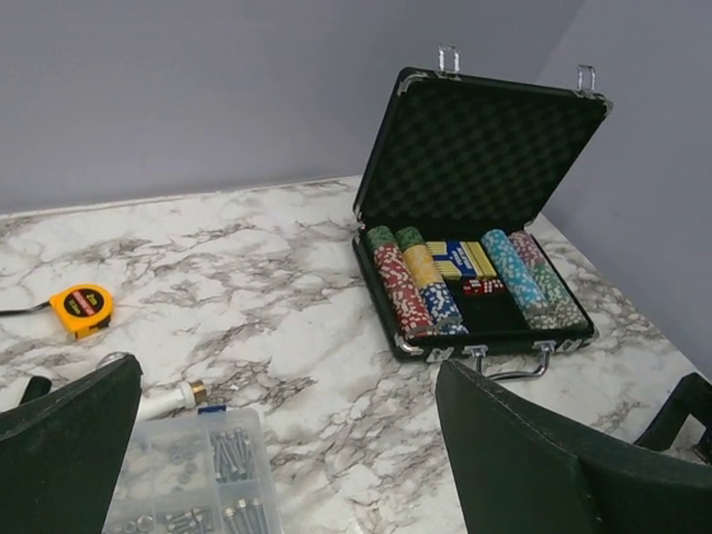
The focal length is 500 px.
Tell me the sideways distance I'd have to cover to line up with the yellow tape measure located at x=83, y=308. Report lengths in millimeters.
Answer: left 232 millimeters
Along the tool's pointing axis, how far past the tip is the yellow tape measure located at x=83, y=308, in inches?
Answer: roughly 10.1 inches
